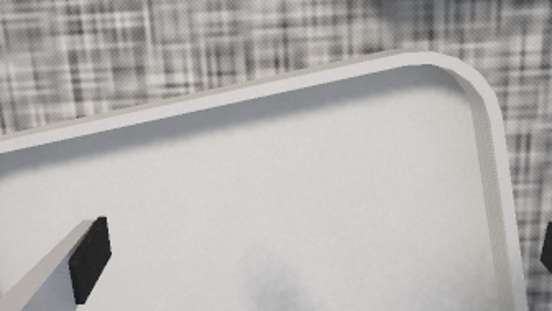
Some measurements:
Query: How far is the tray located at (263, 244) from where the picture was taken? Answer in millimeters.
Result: 197 mm.
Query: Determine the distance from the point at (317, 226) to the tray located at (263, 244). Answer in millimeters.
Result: 24 mm.
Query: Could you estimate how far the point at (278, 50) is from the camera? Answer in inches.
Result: 7.0 in.
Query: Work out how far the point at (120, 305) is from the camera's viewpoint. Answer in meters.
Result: 0.207 m.
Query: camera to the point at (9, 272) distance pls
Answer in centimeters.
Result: 20.5 cm.
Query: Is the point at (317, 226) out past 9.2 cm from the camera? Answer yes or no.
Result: Yes.
